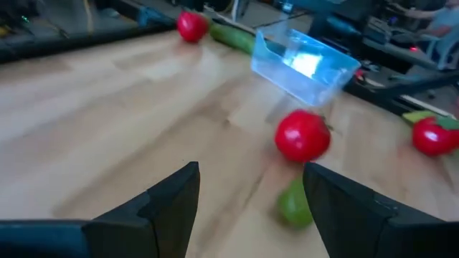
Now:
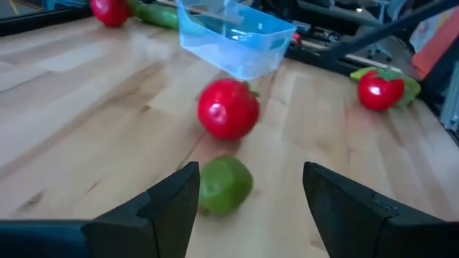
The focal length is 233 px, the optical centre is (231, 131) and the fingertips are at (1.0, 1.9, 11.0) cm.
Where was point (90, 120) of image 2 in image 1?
[184, 127]
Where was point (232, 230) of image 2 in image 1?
[303, 241]
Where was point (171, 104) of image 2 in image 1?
[246, 122]
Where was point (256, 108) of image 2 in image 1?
[328, 140]
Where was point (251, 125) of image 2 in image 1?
[322, 154]
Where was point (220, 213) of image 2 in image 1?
[299, 225]
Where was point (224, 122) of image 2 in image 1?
[301, 148]
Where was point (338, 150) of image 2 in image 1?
[393, 188]
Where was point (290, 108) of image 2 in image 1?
[347, 141]
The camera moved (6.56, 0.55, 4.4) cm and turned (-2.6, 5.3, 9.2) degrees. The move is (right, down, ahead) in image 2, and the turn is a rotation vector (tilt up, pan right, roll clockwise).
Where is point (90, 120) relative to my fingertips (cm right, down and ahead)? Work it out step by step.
In image 1: (184, 127)
Lens distortion: small
Without the rotation = (184, 127) rotated by (2.6, -5.3, -9.2) degrees = (160, 126)
Parallax in x = 160 − 90 = 70 px
Pixels from centre = 160 − 231 = -71 px
Depth = (focal length × move right − pixels from centre × move ahead) ÷ parallax = (233 × 6.56 − (-71) × 4.4) ÷ 70 = (1528.48 − (-312.4)) ÷ 70 = 1840.88 ÷ 70 = 26.3 cm
Right of the camera = (x − centre x) × depth ÷ focal length = (90 − 231) × 26.3 ÷ 233 = -15.9 cm
Down from the camera = (y − centre y) × depth ÷ focal length = (120 − 131) × 26.3 ÷ 233 = -1.2 cm
From the fingertips = (right, down, depth) − fingertips = (-15.9, -1.2, 26.3) − (1.0, 1.9, 11.0) = (-16.9, -3.1, 15.3) cm
Between the fingers? no
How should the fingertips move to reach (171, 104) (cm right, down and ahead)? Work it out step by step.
In image 1: (246, 122)
Lens distortion: small
Without the rotation = (246, 122) rotated by (2.6, -5.3, -9.2) degrees = (222, 111)
Parallax in x = 222 − 171 = 51 px
Pixels from centre = 222 − 231 = -9 px
Depth = (focal length × move right − pixels from centre × move ahead) ÷ parallax = (233 × 6.56 − (-9) × 4.4) ÷ 51 = (1528.48 − (-39.6)) ÷ 51 = 1568.08 ÷ 51 = 30.7 cm
Right of the camera = (x − centre x) × depth ÷ focal length = (171 − 231) × 30.7 ÷ 233 = -7.9 cm
Down from the camera = (y − centre y) × depth ÷ focal length = (104 − 131) × 30.7 ÷ 233 = -3.6 cm
From the fingertips = (right, down, depth) − fingertips = (-7.9, -3.6, 30.7) − (1.0, 1.9, 11.0) = (-8.9, -5.5, 19.7) cm
Between the fingers? no
